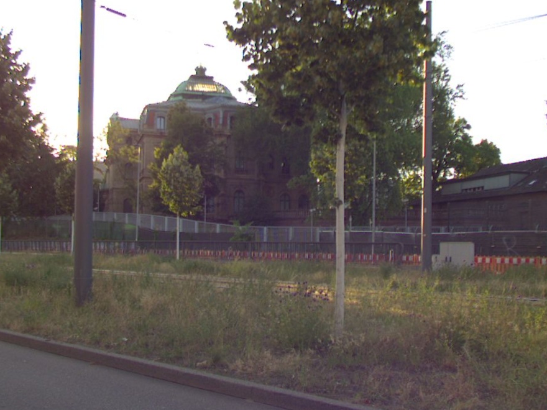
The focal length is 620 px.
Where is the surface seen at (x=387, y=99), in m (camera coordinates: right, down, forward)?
(1.48, -1.33, 8.16)

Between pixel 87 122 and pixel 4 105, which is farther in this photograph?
pixel 4 105

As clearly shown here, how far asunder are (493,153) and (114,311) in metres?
75.8

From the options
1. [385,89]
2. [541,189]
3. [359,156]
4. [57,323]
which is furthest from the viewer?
[541,189]

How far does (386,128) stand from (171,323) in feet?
13.0

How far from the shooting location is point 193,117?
7554cm

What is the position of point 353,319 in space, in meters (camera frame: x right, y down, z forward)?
(0.94, 1.30, 7.23)

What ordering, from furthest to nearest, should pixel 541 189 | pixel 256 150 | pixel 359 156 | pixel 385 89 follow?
1. pixel 256 150
2. pixel 541 189
3. pixel 359 156
4. pixel 385 89

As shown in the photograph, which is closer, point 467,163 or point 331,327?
point 331,327

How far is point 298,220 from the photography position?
222ft

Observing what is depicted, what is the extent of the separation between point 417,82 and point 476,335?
11.1ft

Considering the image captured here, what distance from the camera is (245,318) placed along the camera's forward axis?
9.61 m

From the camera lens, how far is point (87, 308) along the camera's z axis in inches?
389

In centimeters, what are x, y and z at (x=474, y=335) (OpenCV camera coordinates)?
(243, 154, 759)

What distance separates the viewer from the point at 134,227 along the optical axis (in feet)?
222

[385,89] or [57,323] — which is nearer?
[385,89]

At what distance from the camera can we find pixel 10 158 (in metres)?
14.3

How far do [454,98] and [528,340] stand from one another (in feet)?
245

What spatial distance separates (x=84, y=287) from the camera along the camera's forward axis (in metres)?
11.4

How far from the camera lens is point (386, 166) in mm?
58029

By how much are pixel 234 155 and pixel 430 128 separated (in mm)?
54585

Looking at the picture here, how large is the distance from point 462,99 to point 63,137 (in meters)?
49.3

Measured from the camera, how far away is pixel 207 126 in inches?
3021
